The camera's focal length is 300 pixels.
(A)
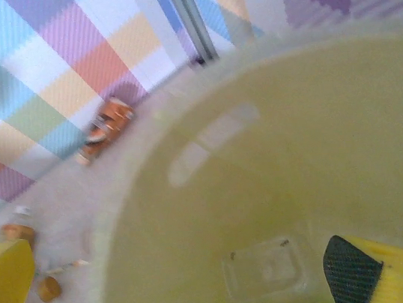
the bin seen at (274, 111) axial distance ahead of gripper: 0.129 meters
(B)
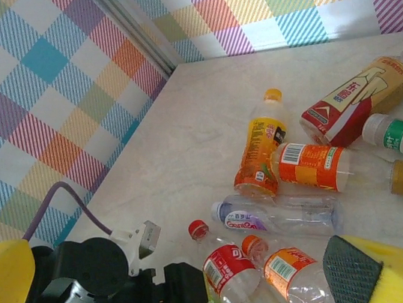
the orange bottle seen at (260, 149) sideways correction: 0.129 meters right
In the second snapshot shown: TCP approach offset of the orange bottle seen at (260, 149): 0.333 meters
